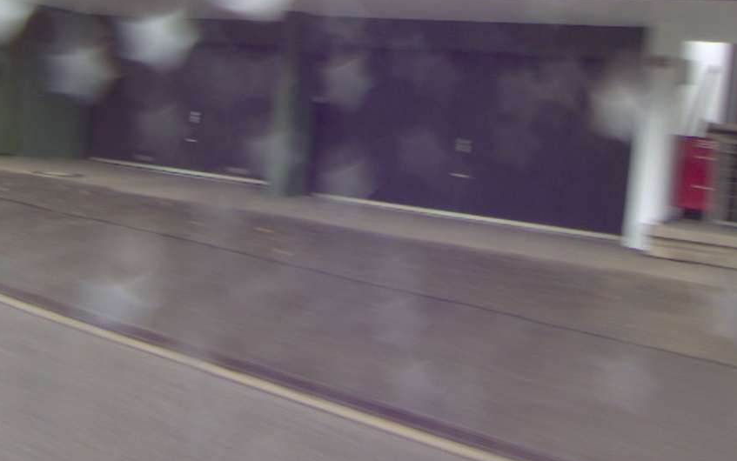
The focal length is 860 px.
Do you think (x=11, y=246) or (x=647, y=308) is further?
(x=11, y=246)

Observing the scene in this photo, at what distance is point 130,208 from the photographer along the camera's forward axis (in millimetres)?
10008

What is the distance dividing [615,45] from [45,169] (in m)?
8.78

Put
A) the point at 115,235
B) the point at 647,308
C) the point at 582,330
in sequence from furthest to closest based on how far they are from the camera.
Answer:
the point at 115,235
the point at 647,308
the point at 582,330

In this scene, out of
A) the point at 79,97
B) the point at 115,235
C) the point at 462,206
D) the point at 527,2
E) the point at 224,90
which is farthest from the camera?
the point at 79,97

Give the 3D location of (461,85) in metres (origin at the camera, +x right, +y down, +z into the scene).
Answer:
(1.25, -1.86, 11.34)

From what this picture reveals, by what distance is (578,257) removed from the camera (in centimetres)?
912

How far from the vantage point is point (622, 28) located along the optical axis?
1009 cm

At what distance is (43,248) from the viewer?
753 centimetres

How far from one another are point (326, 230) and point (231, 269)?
234cm

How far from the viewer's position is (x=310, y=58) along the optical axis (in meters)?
12.1

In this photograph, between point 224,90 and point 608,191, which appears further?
point 224,90

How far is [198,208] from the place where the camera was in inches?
411

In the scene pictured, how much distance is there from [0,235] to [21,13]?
7345mm

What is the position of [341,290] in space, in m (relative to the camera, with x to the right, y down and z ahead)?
(-0.21, 0.45, 6.83)

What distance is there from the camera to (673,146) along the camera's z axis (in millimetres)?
9932

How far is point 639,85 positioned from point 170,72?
7.84 meters

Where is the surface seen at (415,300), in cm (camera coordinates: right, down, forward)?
(36, 50, 662)

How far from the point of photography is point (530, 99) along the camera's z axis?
431 inches

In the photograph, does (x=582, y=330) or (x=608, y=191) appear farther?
(x=608, y=191)

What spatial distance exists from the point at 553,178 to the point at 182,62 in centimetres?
677

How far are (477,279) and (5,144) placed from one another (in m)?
9.77

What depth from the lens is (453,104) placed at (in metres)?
11.4
